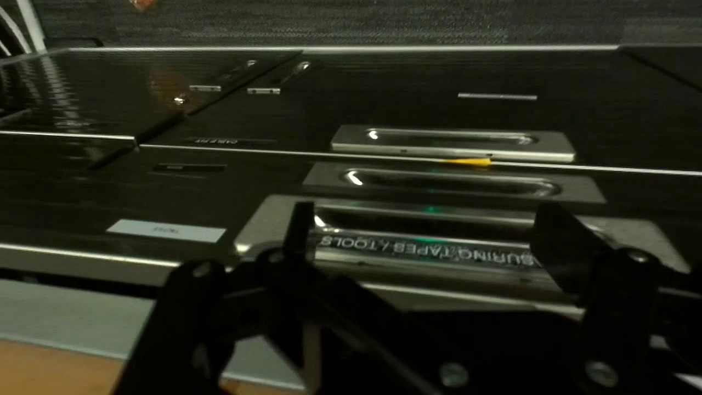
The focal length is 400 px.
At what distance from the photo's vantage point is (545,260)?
0.499 feet

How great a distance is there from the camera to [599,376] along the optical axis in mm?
68

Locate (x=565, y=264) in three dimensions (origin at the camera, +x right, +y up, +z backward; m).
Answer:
(0.073, -0.023, -0.138)

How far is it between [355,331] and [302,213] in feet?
0.225

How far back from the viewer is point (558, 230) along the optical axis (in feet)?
0.471

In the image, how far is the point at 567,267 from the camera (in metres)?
0.137

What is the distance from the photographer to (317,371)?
101 mm

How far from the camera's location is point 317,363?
0.101 meters

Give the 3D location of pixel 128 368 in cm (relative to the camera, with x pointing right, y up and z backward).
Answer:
(-4.2, -3.2, -7.6)

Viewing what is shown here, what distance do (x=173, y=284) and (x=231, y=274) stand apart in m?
0.018

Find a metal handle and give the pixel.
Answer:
(395, 222)

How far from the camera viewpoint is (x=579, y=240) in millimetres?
131

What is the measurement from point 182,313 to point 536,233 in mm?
132

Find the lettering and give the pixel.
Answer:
(411, 249)

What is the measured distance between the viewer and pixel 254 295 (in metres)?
0.112
